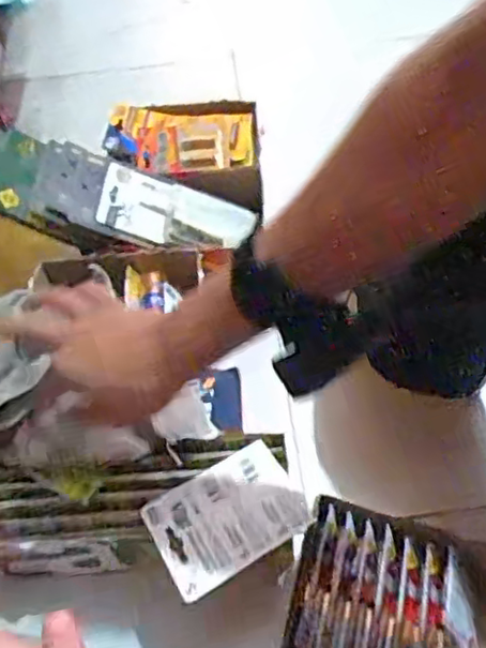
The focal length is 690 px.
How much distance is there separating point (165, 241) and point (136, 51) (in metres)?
0.536

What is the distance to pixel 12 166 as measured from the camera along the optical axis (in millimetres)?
742

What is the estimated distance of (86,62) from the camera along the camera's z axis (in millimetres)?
1108

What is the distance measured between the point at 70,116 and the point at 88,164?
41.6 centimetres

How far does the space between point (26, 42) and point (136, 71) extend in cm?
18.2

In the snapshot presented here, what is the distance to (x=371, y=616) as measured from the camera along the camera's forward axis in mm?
538

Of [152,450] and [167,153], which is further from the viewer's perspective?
[167,153]

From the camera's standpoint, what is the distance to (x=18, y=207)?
0.727 m

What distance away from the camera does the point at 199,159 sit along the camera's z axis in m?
0.854

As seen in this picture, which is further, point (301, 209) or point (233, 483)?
point (233, 483)

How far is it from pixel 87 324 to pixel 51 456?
0.168 metres

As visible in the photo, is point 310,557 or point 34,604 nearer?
point 310,557

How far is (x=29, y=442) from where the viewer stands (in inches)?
24.01

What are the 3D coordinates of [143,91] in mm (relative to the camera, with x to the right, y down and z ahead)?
(-171, -402, 1178)

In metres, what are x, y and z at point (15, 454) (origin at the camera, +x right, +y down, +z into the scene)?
(-0.197, 0.113, 0.611)

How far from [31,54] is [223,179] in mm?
447

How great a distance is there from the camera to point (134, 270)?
75.4cm

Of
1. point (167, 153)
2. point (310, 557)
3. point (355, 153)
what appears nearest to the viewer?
point (355, 153)

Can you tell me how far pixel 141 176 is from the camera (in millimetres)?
788

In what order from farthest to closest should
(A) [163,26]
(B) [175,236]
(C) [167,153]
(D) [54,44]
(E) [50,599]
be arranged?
(A) [163,26]
(D) [54,44]
(C) [167,153]
(B) [175,236]
(E) [50,599]

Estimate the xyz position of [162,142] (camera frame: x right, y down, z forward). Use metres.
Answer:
(-0.103, -0.232, 0.873)

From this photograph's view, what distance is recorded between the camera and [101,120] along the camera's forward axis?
117.8 cm

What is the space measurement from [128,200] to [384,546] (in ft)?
1.472
